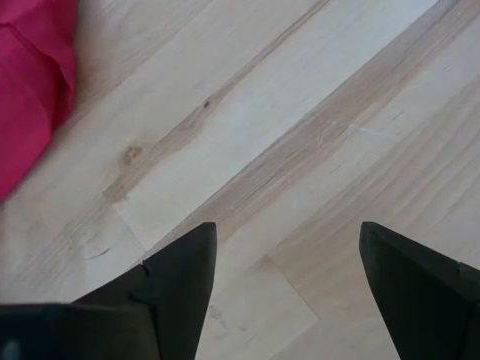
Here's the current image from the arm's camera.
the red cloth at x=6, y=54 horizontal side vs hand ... left
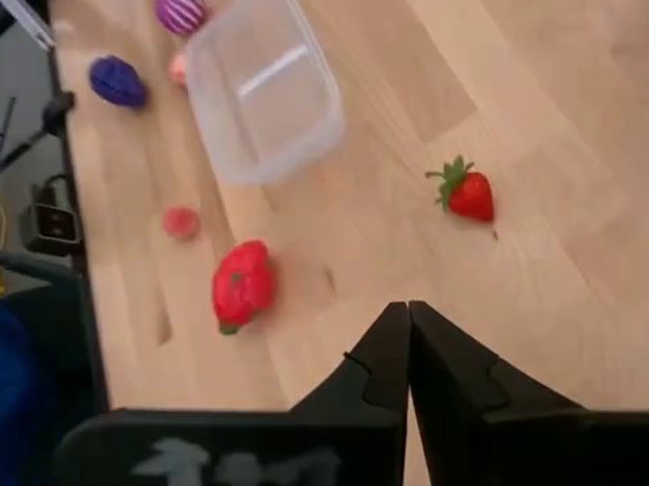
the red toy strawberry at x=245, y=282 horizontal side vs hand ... left
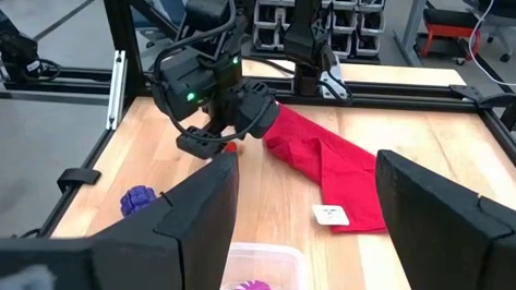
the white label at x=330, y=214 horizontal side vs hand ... right
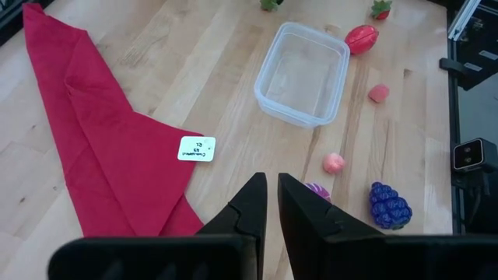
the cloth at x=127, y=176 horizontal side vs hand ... left
